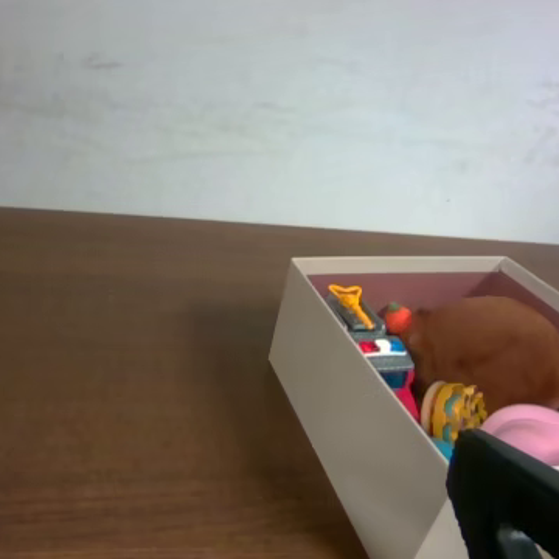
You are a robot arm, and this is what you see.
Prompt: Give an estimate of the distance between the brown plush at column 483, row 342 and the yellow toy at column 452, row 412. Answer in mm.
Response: 58mm

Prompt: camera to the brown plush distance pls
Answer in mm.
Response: 335mm

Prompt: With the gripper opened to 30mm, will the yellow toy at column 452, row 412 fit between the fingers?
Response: No

